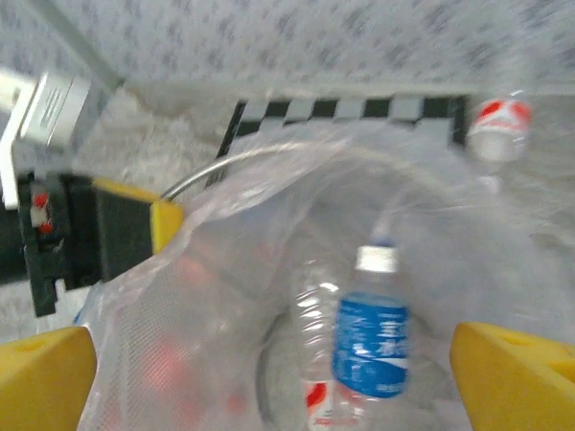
Tell me whether the blue label at 371,339 sits left of the fingers.
1. No 2. Yes
1

On which side, left or right, of the fingers is the white cap at 379,259?
1. left 2. right
2

What advance is still needed to bring the fingertips level with the white cap at 379,259?
1. 0.349 metres 2. 0.189 metres
2

